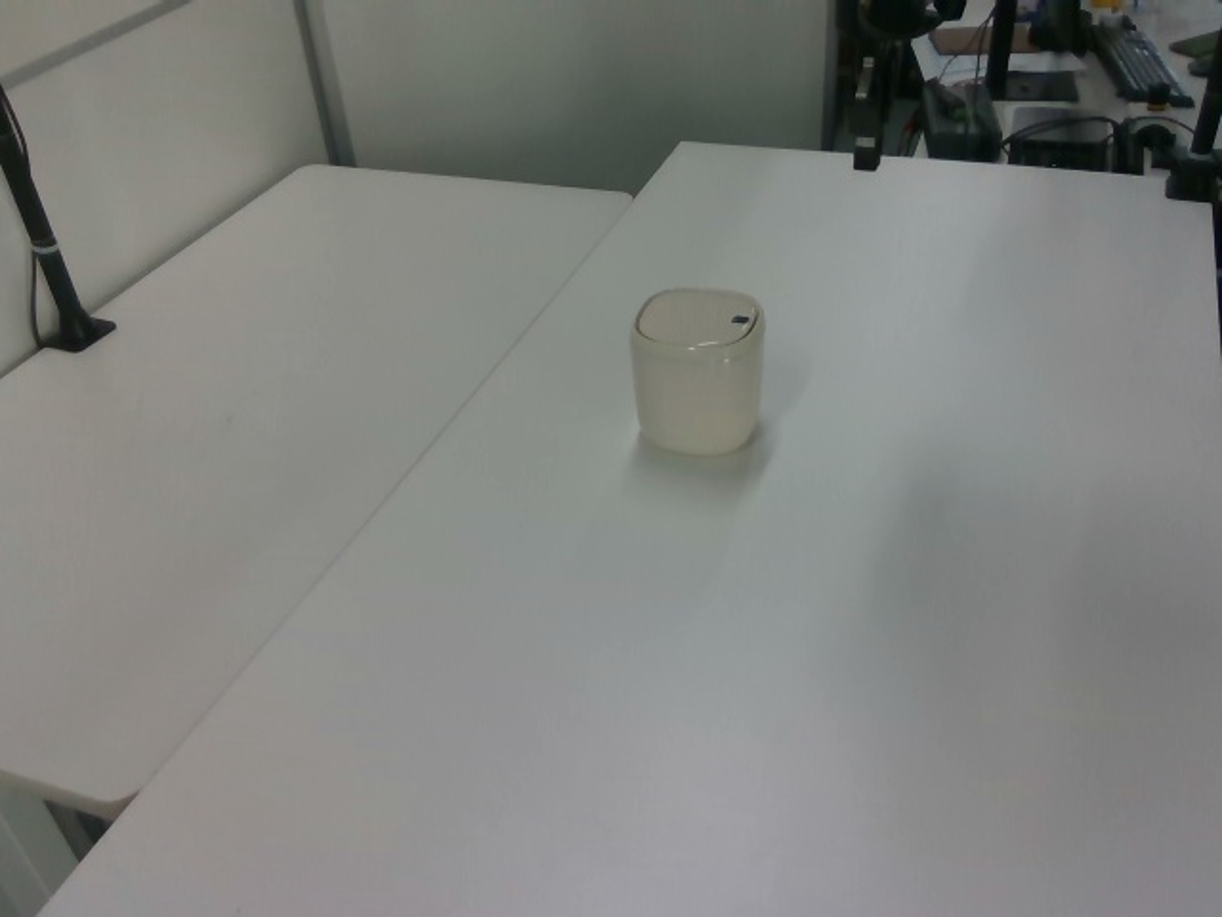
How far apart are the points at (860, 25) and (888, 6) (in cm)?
2.7
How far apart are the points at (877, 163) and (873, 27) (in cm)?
13.6
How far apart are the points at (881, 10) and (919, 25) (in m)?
0.04
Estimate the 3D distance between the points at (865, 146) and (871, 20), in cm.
12.3
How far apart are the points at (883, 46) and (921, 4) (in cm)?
4.3
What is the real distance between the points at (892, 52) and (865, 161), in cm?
9.5
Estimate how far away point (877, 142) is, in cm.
104.0
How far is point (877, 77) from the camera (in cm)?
97.1
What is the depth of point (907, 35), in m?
0.96
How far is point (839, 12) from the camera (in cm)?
96.8
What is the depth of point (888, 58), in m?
0.99
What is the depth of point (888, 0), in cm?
93.3
